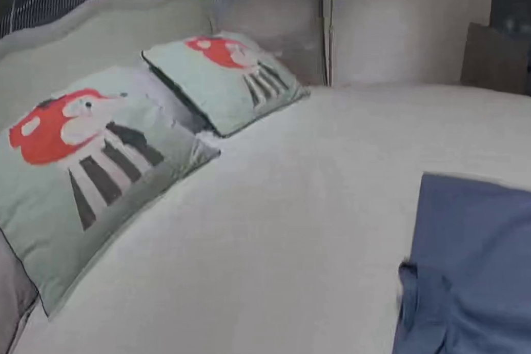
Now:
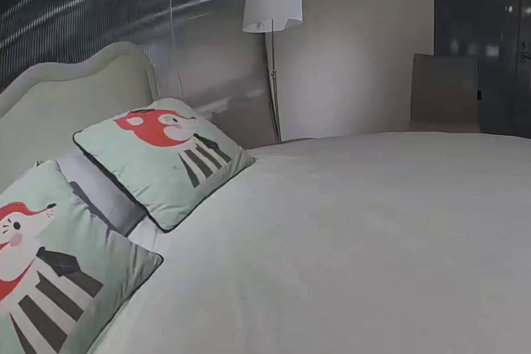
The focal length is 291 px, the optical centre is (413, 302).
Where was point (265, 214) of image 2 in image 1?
[321, 126]
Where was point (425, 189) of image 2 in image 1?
[469, 123]
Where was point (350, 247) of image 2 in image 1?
[399, 148]
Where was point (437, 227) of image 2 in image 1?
[478, 145]
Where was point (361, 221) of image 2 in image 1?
[409, 135]
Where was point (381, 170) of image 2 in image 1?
[430, 108]
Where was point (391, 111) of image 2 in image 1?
[441, 77]
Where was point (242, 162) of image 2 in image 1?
[299, 93]
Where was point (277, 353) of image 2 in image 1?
[325, 202]
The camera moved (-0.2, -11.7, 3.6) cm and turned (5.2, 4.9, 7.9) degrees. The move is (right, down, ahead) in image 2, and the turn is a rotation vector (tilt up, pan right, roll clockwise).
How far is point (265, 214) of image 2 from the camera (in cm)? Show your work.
Same point in image 1: (321, 126)
Lens distortion: too large to triangulate
Estimated depth ≈ 48.1 cm
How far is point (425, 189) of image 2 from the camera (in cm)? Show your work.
Same point in image 1: (469, 123)
Lens distortion: too large to triangulate
Estimated depth ≈ 52.8 cm
